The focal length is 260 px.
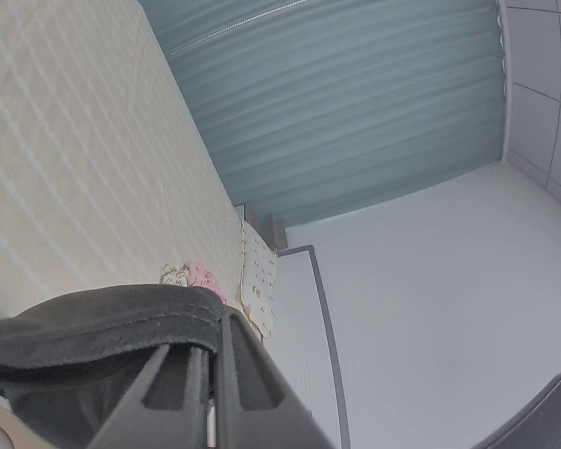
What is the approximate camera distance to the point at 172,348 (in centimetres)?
7.4

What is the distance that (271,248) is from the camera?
7.031ft

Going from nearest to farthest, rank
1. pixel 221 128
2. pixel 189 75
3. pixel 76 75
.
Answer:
1. pixel 76 75
2. pixel 189 75
3. pixel 221 128

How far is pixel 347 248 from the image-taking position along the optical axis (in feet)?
6.605

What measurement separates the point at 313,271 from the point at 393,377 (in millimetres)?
871

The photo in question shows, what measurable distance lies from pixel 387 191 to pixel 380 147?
0.444 metres

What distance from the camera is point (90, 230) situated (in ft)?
1.479

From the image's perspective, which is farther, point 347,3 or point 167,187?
point 347,3

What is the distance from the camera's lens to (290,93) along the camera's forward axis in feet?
5.275

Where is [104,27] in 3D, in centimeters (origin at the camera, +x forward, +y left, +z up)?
(56.4, 56.7, 66.7)

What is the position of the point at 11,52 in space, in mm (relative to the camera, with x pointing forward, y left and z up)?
(240, 508, 324)

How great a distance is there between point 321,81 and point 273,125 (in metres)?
0.452

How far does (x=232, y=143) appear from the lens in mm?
1793

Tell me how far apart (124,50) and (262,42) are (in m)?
0.976

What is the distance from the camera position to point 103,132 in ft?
1.757

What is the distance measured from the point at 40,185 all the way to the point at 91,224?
0.487 feet

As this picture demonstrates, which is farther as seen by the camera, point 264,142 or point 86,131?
point 264,142

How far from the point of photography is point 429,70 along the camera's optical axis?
159.8 cm

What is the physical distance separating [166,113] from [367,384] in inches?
65.45

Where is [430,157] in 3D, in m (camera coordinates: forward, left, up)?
(2.065, -1.296, 0.511)

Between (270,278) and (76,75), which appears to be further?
(270,278)

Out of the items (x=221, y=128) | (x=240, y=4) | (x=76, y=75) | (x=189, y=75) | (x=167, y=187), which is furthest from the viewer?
(x=221, y=128)

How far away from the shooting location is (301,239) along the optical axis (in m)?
2.210
